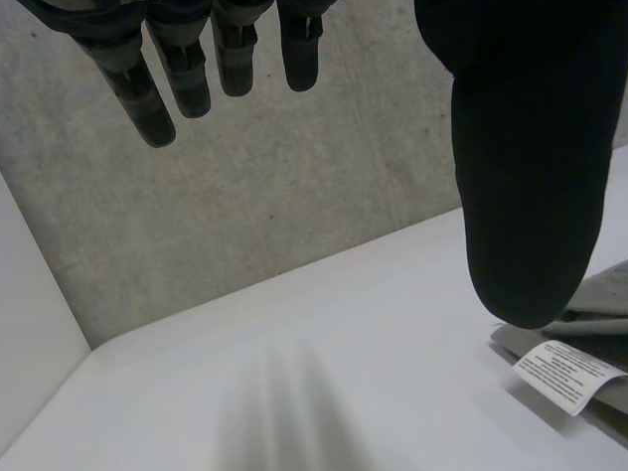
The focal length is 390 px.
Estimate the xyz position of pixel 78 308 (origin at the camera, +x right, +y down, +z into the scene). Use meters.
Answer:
(-0.383, 0.119, 0.630)

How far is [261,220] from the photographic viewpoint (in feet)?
2.17

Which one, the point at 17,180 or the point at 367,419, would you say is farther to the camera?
the point at 17,180

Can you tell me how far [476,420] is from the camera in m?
0.25

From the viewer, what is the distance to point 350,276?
1.858 feet

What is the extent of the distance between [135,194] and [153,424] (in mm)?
381

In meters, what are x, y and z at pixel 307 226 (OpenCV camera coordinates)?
(-0.011, -0.016, 0.678)

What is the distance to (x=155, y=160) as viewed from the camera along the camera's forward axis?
61.8 cm

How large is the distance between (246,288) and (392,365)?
37.9 centimetres

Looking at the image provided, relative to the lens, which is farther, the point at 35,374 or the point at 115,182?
the point at 115,182

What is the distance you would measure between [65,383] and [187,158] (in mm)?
365

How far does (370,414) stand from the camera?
285mm

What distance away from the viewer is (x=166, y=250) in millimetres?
643

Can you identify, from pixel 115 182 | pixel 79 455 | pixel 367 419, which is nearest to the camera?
pixel 367 419

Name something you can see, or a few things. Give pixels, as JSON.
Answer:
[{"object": "label", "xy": [568, 373]}]

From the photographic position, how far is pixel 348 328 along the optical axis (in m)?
0.42

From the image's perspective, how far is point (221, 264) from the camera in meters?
0.66

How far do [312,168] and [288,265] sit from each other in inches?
6.80
